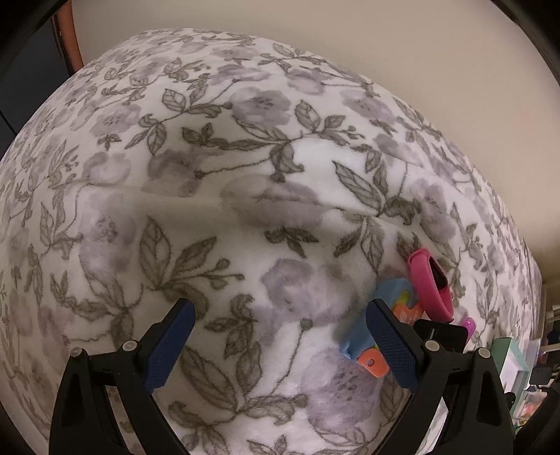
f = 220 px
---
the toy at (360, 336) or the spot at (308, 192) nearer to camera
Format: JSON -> {"result": "toy at (360, 336)"}
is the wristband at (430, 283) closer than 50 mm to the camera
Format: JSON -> {"result": false}
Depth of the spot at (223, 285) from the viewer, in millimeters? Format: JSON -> {"result_mm": 132}
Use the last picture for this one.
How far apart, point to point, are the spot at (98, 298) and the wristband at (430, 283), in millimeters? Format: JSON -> {"result_mm": 240}
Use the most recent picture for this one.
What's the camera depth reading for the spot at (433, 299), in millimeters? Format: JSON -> {"result_mm": 120}
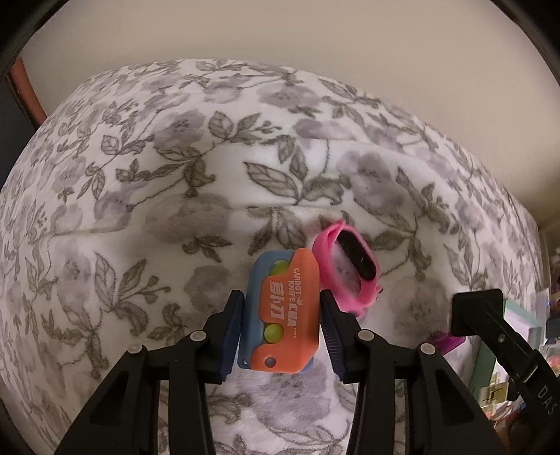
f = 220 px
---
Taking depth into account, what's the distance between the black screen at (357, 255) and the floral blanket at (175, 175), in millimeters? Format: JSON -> {"result_mm": 167}
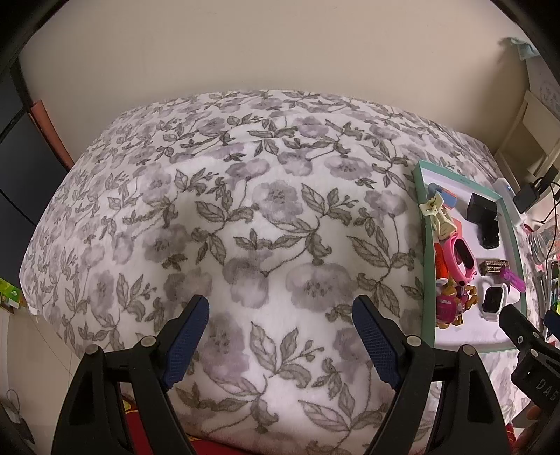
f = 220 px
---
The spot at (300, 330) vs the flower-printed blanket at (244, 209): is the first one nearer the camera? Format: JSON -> {"result": true}
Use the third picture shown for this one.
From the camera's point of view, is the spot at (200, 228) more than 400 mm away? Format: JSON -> {"result": false}
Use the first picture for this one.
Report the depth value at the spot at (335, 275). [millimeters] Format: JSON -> {"result_mm": 145}
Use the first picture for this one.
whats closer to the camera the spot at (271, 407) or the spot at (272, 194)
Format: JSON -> {"result": "spot at (271, 407)"}
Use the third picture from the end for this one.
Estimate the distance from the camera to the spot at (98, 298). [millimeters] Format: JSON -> {"result_mm": 112}
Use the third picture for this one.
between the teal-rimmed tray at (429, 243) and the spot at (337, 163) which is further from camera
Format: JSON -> {"result": "spot at (337, 163)"}
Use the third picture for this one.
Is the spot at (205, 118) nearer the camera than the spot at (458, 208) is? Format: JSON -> {"result": false}
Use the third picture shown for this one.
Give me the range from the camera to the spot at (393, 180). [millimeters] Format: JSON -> {"result_mm": 299}
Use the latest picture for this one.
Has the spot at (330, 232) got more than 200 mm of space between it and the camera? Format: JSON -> {"result": true}
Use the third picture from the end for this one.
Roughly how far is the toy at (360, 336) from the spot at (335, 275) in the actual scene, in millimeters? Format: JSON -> {"result_mm": 46}
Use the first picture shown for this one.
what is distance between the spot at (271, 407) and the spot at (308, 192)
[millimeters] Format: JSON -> {"result_mm": 159}
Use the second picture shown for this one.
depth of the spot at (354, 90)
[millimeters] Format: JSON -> {"result_mm": 243}
